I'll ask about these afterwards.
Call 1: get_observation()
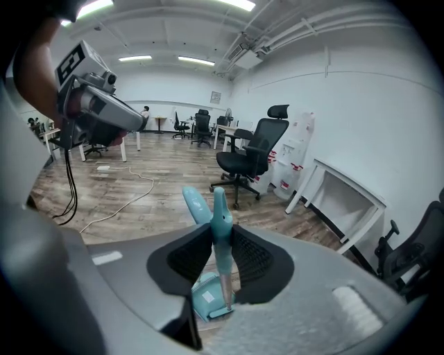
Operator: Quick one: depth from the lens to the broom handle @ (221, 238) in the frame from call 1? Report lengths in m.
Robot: 0.10
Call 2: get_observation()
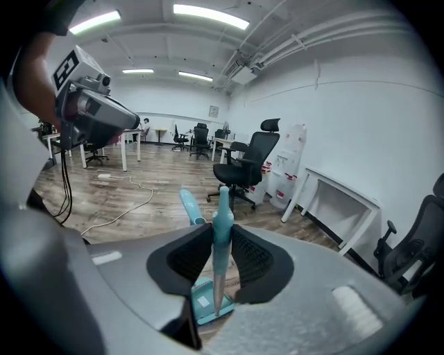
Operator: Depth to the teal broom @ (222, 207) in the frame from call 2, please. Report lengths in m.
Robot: 0.10
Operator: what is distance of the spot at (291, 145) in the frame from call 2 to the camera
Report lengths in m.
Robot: 1.44
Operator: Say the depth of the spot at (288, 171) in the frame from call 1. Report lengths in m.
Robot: 1.35
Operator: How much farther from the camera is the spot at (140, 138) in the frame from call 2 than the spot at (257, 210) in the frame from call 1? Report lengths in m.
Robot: 2.95
